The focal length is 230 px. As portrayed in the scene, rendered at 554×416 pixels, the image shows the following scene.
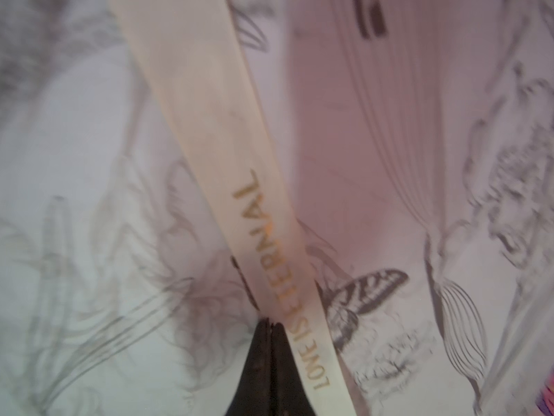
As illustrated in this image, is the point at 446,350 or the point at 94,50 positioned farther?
the point at 446,350

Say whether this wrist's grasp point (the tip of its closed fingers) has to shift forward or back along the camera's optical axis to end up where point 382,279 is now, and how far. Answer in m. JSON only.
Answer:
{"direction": "forward", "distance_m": 0.019}

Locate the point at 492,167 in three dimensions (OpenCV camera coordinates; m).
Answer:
(0.104, -0.018, 0.116)

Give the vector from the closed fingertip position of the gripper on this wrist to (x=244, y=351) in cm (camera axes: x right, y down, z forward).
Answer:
(-1.0, 0.7, 0.3)

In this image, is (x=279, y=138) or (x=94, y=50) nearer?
(x=94, y=50)

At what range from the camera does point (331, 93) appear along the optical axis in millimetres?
74

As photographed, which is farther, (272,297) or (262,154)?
(272,297)

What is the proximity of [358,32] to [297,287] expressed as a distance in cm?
8.6

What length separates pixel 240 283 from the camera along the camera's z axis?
85mm

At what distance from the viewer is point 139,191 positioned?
0.207 ft

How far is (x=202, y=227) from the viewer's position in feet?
0.240

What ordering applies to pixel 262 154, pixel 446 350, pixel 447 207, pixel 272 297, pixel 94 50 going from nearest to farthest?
pixel 94 50, pixel 262 154, pixel 272 297, pixel 447 207, pixel 446 350

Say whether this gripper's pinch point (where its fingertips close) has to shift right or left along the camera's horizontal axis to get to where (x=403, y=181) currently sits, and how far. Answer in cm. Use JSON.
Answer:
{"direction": "right", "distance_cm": 5.6}

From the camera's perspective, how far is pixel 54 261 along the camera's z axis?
61 millimetres

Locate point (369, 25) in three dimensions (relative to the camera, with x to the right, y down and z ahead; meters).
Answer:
(0.028, -0.052, 0.071)

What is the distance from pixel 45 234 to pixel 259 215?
0.189 feet

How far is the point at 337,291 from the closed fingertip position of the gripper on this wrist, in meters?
0.035

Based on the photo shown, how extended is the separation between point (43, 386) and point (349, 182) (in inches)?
4.69

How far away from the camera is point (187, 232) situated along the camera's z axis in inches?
2.83

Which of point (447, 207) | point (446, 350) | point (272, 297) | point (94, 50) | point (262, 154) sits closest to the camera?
point (94, 50)

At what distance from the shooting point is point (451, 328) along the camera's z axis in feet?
0.516

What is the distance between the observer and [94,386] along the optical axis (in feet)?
0.257

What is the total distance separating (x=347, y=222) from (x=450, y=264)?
0.081 meters

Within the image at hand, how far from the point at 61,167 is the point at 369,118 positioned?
9.1 centimetres

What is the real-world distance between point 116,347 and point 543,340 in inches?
13.79

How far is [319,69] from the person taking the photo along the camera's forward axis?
70 mm

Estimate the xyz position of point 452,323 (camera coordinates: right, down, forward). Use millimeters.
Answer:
(112, 69, 155)
